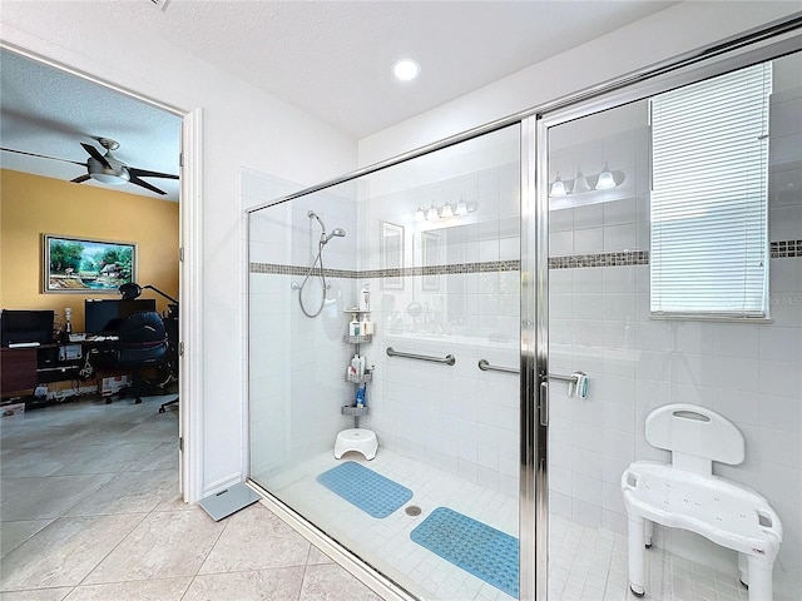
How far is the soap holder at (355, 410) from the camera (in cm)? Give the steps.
Edges: (341, 409), (368, 412)
True span ≈ 20.4 cm
Apparent span = √((368 − 341)² + (412 − 409)²) = 27 px
Focal length ≈ 340 px
Depth = focal length × true span ÷ apparent span = 340 × 20.4 ÷ 27 = 256.9 cm
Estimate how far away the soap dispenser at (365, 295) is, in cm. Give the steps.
Edges: (365, 282), (364, 311)
True span ≈ 21.5 cm
Apparent span = √((365 − 364)² + (311 − 282)²) = 29 px
Depth = focal length × true span ÷ apparent span = 340 × 21.5 ÷ 29 = 252.1 cm
